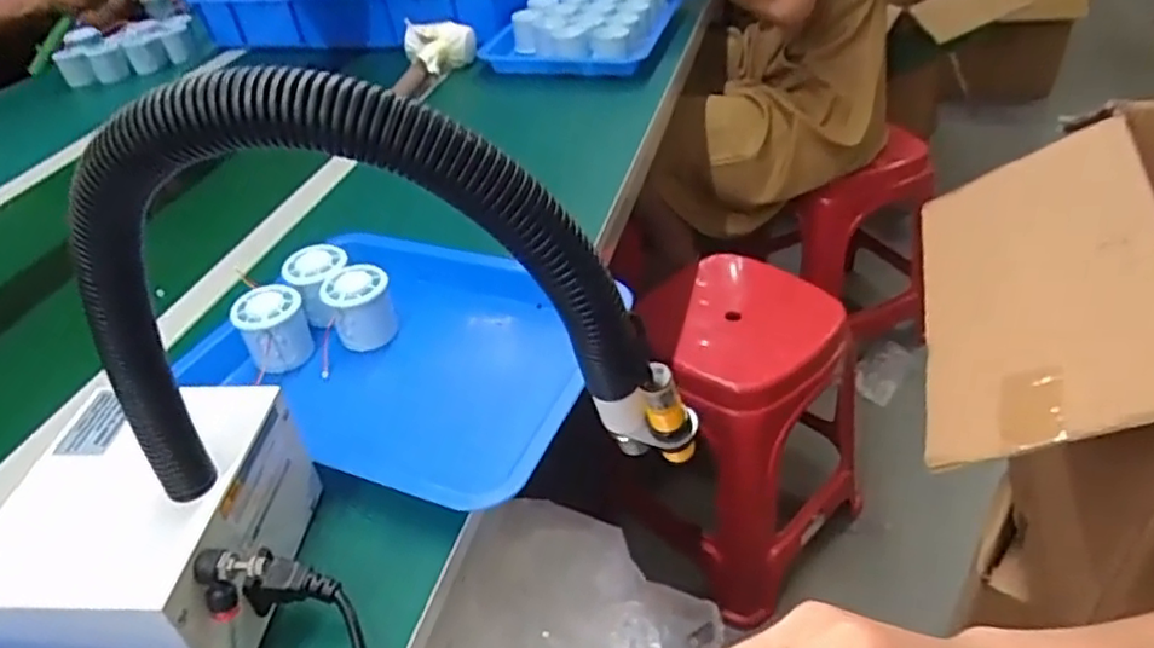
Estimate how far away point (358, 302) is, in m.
0.641
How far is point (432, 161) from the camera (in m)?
0.322
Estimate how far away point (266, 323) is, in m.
0.630
